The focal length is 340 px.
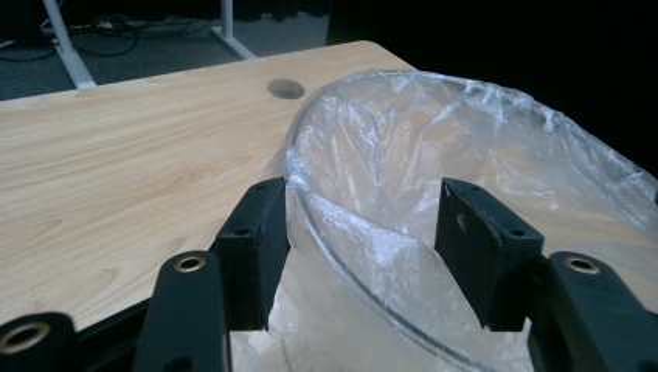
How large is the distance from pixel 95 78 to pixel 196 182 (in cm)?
146.1

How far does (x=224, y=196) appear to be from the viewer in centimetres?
30.3

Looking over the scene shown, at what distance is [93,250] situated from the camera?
24.4 cm

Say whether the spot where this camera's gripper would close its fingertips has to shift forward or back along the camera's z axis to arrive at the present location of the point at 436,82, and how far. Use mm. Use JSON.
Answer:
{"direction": "forward", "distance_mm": 80}

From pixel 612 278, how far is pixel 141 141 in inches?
14.24

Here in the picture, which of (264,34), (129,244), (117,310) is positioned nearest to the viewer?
(117,310)

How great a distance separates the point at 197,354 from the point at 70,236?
0.266 m

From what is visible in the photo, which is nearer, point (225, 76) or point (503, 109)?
point (503, 109)

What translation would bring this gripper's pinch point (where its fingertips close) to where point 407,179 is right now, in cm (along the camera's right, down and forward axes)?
(3.6, -1.2, 8.3)

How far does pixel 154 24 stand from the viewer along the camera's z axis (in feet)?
5.993

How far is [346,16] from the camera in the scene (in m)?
1.320

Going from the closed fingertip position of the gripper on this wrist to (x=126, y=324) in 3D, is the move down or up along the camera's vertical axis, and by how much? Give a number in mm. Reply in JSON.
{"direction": "down", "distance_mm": 18}

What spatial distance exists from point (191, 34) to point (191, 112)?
5.726ft

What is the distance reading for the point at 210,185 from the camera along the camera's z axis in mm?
308

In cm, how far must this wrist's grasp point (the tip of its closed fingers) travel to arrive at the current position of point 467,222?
3.7

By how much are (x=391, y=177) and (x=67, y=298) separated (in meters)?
0.223

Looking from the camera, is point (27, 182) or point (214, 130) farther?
point (214, 130)

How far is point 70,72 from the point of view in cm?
135.7

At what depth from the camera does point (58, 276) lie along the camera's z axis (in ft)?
0.741

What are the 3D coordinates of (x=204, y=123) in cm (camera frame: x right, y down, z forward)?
(-13.7, -6.9, 36.6)

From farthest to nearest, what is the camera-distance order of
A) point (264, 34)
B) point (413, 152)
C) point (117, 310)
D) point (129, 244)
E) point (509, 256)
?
point (264, 34), point (129, 244), point (117, 310), point (413, 152), point (509, 256)

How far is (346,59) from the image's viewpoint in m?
0.547

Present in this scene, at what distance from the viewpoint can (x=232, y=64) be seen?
1.521 feet

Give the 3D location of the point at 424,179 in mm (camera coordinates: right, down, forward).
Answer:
(56, -4, 199)

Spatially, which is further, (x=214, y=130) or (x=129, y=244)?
(x=214, y=130)

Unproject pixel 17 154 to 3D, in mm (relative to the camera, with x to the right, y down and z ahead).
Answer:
(-269, -28, 288)

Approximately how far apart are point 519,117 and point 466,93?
0.034 meters
